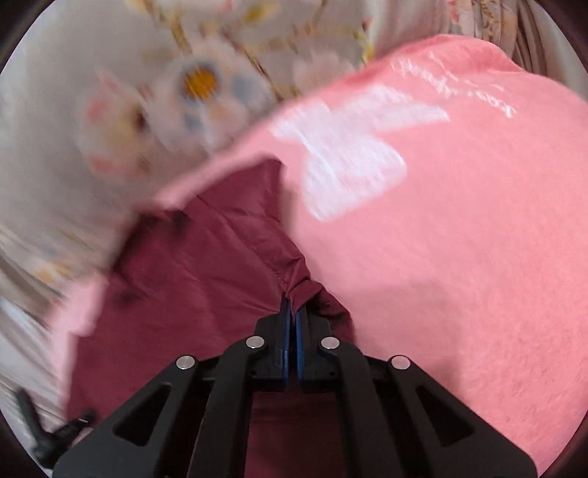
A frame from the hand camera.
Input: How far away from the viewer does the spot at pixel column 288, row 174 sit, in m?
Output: 0.254 m.
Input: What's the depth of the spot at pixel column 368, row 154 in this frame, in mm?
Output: 206 mm.
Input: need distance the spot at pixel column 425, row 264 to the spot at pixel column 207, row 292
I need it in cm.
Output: 17.7 cm.
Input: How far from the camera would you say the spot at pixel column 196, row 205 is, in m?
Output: 0.254 m.
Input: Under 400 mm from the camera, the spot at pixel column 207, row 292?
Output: Yes.
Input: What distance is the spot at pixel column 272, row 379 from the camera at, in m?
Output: 0.064 m.
